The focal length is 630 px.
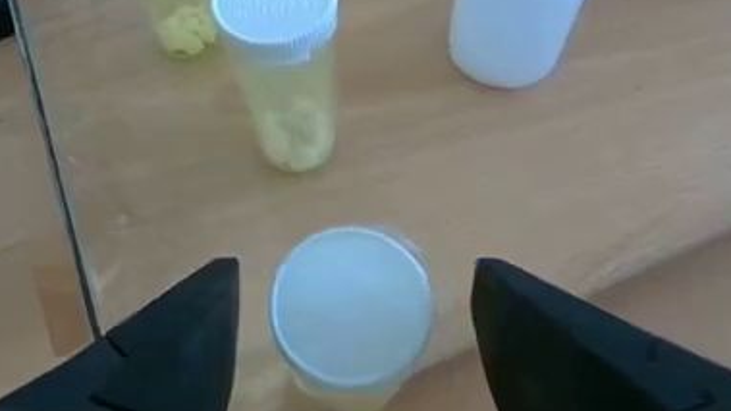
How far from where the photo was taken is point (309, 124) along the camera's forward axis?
0.157m

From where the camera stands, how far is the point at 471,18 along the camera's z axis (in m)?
0.172

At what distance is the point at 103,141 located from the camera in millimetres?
184

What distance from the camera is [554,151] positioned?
184 millimetres

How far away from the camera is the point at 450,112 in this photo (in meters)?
0.188

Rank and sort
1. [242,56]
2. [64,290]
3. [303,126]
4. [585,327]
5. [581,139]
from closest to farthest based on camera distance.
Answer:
[585,327] < [242,56] < [303,126] < [581,139] < [64,290]

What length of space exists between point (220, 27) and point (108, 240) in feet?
0.251

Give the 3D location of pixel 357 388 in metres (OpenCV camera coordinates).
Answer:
(-0.001, 0.028, 0.098)

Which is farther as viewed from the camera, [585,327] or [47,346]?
[47,346]

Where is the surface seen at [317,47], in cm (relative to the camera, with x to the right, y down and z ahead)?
(-1.0, -3.3, 13.1)

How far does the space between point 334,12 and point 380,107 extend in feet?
0.200

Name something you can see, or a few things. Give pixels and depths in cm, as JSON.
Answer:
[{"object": "shelf", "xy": [716, 122], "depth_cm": 18.8}, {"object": "yellow bottle", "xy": [350, 317], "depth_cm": 10.2}]

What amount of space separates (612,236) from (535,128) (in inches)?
1.45

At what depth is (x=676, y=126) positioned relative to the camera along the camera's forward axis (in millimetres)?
187

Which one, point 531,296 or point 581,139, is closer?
point 531,296

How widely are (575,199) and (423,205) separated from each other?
41 mm

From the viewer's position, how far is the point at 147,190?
0.580ft

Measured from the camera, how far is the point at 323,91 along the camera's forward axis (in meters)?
0.148
